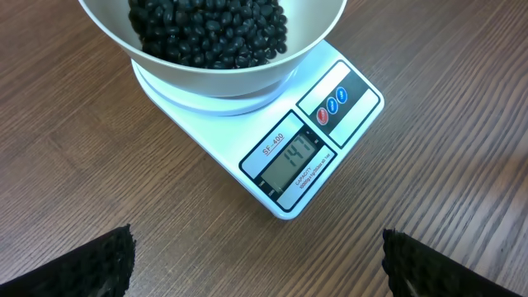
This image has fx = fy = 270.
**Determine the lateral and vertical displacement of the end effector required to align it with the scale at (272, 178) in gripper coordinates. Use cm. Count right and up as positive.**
(0.7, -4.3)

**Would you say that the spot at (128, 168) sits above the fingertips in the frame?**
yes

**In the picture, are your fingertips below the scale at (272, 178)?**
yes

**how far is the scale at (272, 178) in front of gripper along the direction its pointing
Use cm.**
11.1

